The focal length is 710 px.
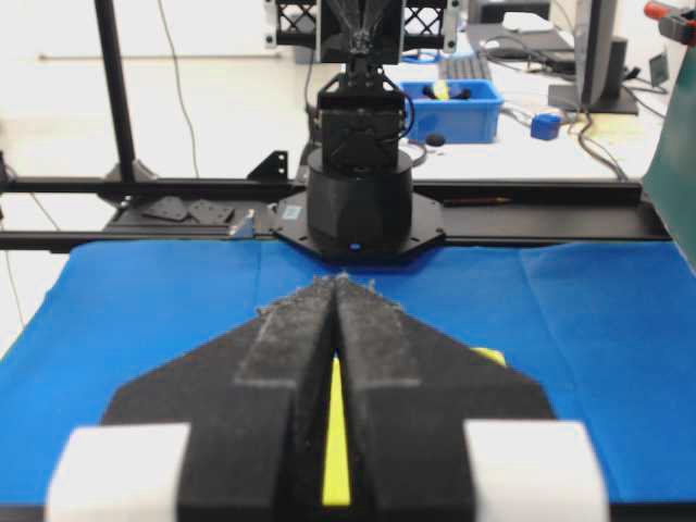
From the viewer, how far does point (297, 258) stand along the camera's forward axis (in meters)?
0.777

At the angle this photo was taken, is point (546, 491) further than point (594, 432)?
No

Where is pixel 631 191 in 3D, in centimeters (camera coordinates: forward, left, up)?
(92.8, -37.8, 10.4)

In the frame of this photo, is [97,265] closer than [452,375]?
No

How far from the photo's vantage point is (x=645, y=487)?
49.9cm

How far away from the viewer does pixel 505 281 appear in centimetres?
74.3

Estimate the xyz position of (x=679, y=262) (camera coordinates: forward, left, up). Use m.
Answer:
(0.783, -0.372, 0.009)

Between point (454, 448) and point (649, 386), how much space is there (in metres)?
0.580

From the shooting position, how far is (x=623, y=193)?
3.045ft

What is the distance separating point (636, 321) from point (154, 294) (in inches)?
18.64

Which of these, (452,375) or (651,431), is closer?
(452,375)

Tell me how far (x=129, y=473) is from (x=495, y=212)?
84.9cm

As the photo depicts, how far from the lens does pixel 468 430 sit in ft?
0.259

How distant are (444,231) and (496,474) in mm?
745

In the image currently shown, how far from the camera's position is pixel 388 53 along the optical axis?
69.3 cm

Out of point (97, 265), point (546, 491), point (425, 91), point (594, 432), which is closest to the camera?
point (546, 491)

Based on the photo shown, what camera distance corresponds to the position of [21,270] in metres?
0.833

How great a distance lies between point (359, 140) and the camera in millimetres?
758

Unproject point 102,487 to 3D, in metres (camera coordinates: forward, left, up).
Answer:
(0.075, 0.026, -0.023)

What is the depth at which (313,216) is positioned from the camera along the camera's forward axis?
32.10 inches

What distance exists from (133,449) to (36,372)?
578mm

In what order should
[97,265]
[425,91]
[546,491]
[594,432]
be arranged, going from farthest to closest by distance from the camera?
1. [425,91]
2. [97,265]
3. [594,432]
4. [546,491]

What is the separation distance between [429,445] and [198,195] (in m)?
0.892
